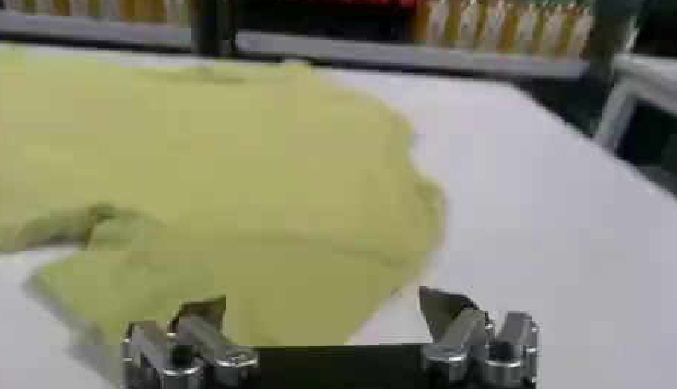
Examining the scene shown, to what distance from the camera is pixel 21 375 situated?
18.7cm

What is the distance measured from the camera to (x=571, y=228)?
33.1 cm

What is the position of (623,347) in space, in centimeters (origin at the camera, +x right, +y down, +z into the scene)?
(14.0, 7.5, 24.3)

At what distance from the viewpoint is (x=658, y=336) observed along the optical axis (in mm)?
252

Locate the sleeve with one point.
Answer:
[207, 276]

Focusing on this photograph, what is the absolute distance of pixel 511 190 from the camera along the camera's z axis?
14.40 inches

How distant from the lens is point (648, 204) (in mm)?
372

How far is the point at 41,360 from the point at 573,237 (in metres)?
0.307

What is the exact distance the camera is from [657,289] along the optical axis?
11.27 inches

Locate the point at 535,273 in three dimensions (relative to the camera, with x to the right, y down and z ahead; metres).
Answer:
(0.113, 0.046, 0.284)

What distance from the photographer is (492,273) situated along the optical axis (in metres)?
0.280

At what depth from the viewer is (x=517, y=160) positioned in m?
0.409
